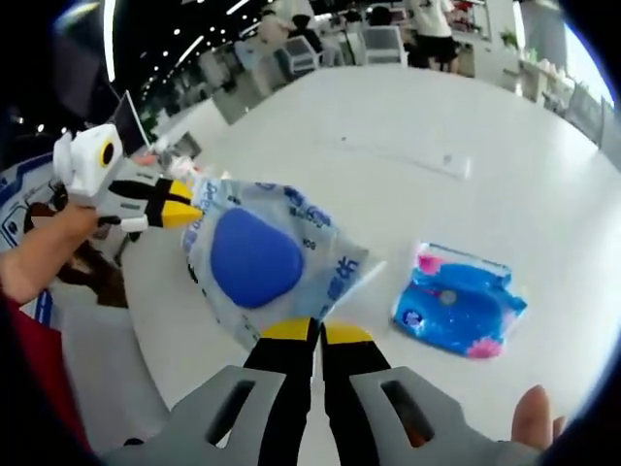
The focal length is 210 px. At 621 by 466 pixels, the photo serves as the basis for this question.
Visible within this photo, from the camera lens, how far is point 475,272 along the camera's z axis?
0.152 metres

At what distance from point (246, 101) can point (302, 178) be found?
426.9cm

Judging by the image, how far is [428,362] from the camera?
14.6 cm

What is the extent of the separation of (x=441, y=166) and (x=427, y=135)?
92mm

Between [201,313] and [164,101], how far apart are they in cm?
502.1

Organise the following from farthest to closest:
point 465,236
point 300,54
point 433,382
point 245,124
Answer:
point 300,54, point 245,124, point 465,236, point 433,382

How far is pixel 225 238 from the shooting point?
181mm

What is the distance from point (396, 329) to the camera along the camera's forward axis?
17.7 cm

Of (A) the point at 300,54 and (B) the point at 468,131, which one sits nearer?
(B) the point at 468,131

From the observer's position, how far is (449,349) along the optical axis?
0.143 m

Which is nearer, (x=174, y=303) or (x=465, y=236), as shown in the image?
(x=465, y=236)

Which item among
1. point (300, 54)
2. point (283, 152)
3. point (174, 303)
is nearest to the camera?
point (174, 303)

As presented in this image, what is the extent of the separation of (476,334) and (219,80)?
5523 millimetres

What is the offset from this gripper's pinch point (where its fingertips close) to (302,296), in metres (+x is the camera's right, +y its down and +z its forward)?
(-0.020, -0.010, 0.006)

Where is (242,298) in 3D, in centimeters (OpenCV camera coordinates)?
(-5.9, 5.6, 15.2)

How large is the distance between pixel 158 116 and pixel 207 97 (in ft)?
6.776

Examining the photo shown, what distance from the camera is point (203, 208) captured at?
208mm

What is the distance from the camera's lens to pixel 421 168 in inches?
10.86

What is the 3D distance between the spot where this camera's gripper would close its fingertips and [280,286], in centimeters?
4.0

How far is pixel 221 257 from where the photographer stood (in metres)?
0.176

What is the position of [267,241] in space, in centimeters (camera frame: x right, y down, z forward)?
(-3.7, 1.0, 15.9)

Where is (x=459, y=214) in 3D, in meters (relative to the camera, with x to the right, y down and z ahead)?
(0.186, -0.019, 0.218)

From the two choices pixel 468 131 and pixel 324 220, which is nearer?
pixel 324 220

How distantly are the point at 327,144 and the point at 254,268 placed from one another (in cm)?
30.7

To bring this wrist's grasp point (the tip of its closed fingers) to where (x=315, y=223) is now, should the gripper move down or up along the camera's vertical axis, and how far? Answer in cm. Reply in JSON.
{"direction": "up", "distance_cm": 5.9}

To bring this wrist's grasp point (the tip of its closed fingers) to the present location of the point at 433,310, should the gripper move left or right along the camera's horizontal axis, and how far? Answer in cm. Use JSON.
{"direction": "right", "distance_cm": 10.3}

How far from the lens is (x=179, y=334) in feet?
0.799
